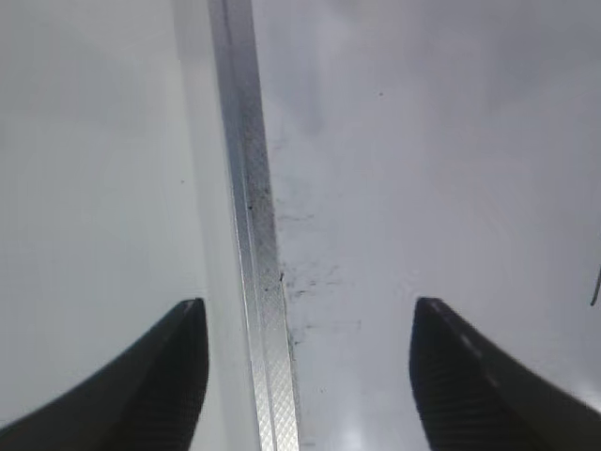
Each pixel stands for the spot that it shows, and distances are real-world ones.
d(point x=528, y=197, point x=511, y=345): 0.069 meters
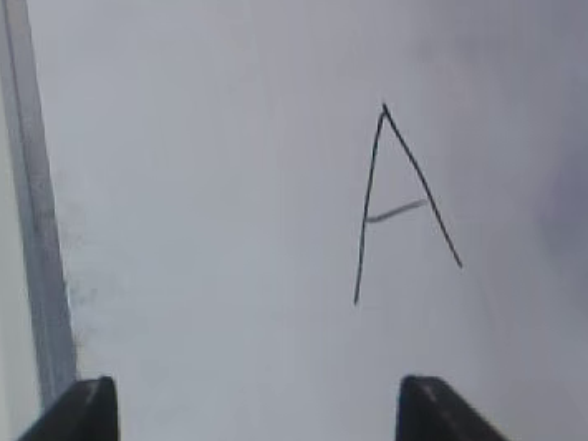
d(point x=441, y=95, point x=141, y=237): 0.183 meters
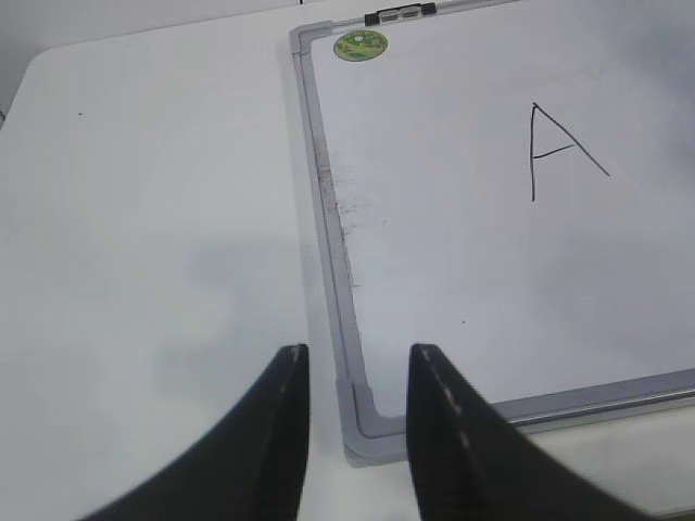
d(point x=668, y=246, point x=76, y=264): 0.421 meters
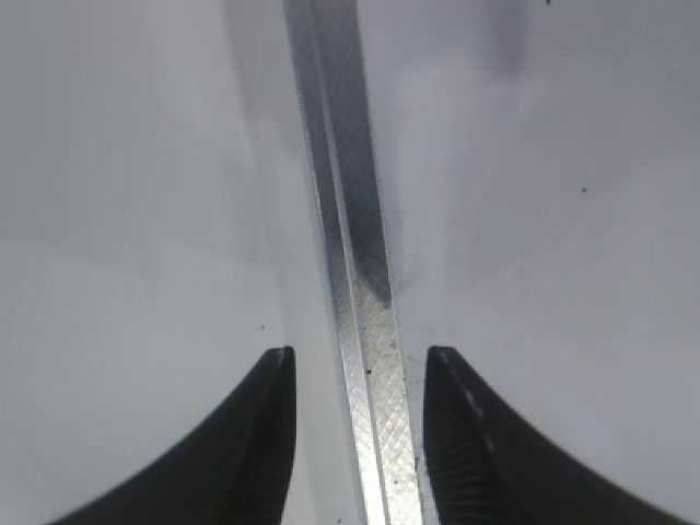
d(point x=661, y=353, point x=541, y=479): 0.114 meters
